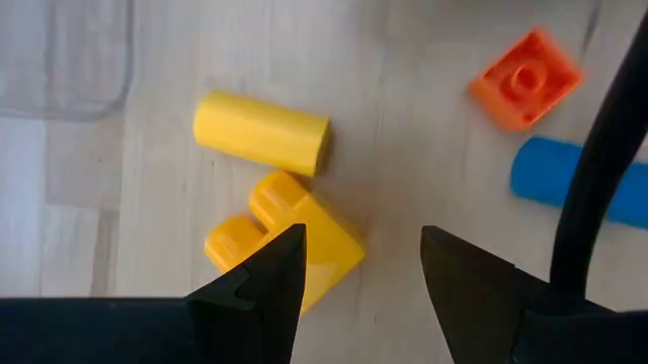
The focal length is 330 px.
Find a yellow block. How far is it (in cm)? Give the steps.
Position in the image: (275, 135)
Edge pixels: (195, 113), (324, 148)
Size in the image = sqrt((324 - 195)**2 + (148 - 113)**2) = 134 px
Physical size ~ 6.5 cm
Depth = focal length * physical size / size in the image = 330 * 6.5 / 134 = 16.0 cm
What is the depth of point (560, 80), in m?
0.145
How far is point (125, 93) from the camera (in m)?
0.185
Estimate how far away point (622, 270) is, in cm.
16.4
